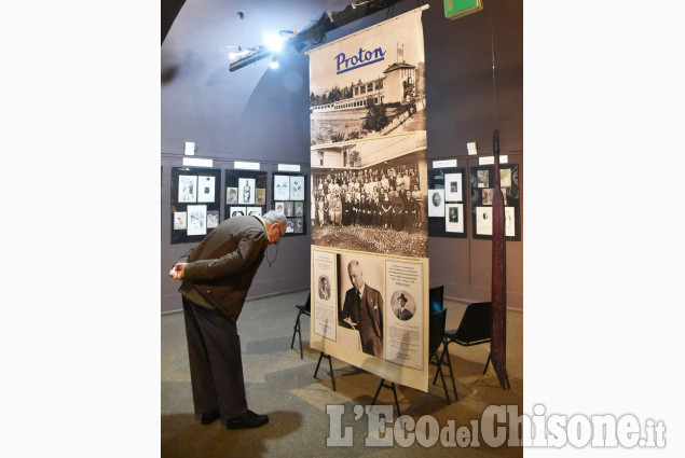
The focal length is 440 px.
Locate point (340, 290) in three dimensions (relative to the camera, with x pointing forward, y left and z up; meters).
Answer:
(3.29, 0.02, -0.46)

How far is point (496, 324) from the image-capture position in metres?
3.22

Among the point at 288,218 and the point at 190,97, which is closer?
the point at 190,97

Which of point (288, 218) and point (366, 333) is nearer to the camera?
point (366, 333)

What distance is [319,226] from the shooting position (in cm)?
344

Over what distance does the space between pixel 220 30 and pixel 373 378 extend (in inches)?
204

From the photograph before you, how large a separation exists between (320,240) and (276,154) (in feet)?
14.4

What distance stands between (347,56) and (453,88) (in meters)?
4.05

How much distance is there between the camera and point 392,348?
2.93 meters

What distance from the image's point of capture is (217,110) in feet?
21.8

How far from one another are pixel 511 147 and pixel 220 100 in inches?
169

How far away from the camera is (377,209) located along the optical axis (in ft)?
9.69

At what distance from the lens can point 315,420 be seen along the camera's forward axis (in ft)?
10.4

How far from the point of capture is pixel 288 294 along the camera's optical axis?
25.2 feet

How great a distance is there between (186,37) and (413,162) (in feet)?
15.8

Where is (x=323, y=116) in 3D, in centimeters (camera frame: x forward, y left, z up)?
(332, 15, 85)

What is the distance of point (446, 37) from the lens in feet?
21.6

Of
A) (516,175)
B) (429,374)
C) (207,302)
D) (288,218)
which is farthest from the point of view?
(288,218)

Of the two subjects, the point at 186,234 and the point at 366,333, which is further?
the point at 186,234

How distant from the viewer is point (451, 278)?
6.93m

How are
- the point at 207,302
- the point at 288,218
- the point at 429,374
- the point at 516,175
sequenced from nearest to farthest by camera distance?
1. the point at 207,302
2. the point at 429,374
3. the point at 516,175
4. the point at 288,218

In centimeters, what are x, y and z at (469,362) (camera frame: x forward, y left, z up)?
(442, -128, -135)

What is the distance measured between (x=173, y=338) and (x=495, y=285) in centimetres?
384
